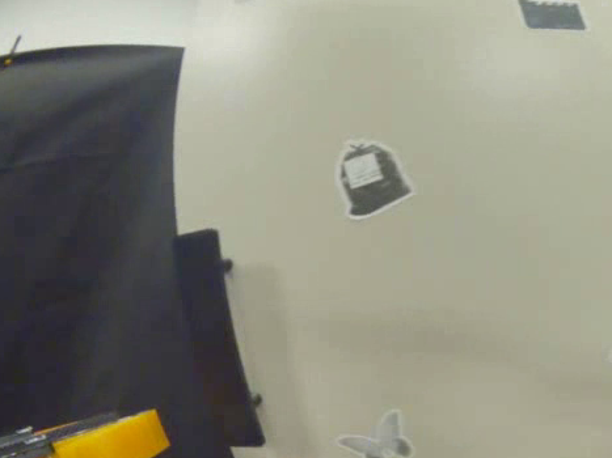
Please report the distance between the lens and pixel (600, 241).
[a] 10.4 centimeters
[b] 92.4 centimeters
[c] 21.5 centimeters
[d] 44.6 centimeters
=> [c] 21.5 centimeters
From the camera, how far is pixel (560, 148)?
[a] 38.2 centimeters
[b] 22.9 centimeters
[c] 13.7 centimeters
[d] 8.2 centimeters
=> [b] 22.9 centimeters
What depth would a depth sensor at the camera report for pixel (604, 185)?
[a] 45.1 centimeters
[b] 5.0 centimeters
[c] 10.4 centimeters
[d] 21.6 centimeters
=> [d] 21.6 centimeters
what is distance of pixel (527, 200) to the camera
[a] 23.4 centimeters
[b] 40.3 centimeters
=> [a] 23.4 centimeters
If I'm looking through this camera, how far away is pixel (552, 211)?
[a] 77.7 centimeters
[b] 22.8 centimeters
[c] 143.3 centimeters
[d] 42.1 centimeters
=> [b] 22.8 centimeters
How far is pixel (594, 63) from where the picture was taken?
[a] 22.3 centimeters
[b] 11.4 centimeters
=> [a] 22.3 centimeters
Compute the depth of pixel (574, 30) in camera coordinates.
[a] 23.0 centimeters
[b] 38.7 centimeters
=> [a] 23.0 centimeters
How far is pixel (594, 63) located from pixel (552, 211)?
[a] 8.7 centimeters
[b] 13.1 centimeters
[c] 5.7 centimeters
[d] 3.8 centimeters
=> [b] 13.1 centimeters
